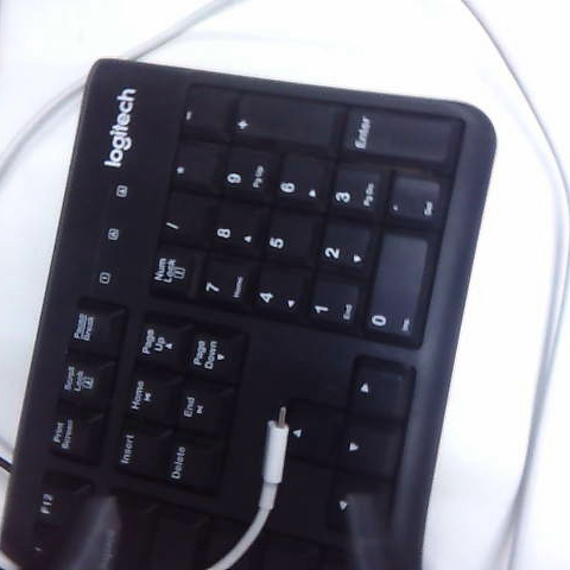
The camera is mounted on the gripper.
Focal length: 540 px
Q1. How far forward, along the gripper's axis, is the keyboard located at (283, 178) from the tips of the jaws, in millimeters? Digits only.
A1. 109

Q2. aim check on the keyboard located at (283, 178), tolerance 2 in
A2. Yes.

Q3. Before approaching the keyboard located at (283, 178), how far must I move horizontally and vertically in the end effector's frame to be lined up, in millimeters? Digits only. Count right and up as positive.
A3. [9, 24]

